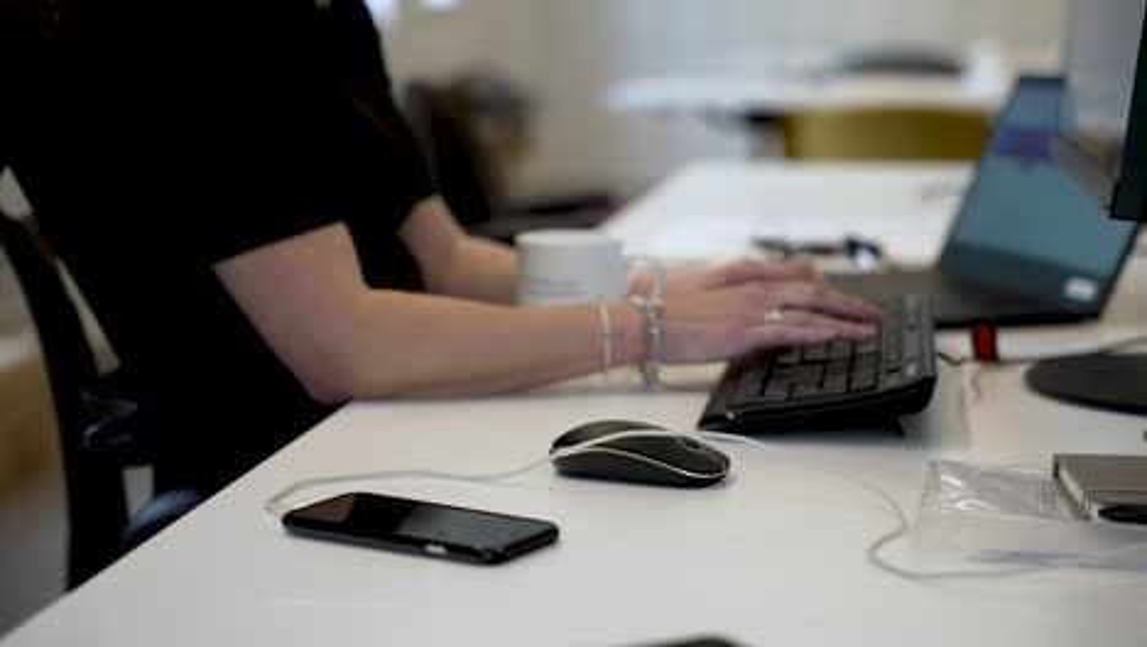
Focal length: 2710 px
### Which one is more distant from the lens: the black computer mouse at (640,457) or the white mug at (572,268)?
Of the black computer mouse at (640,457) and the white mug at (572,268), the more distant from the viewpoint is the white mug.

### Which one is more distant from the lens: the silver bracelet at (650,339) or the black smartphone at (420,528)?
Of the silver bracelet at (650,339) and the black smartphone at (420,528), the more distant from the viewpoint is the silver bracelet.

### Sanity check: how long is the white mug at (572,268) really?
At its longest, the white mug at (572,268) measures roughly 0.3 feet.

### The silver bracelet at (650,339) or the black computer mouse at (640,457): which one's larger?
Between the silver bracelet at (650,339) and the black computer mouse at (640,457), the physically larger object is the black computer mouse.

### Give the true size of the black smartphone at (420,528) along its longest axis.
End to end, the black smartphone at (420,528) spans about 0.5 feet.

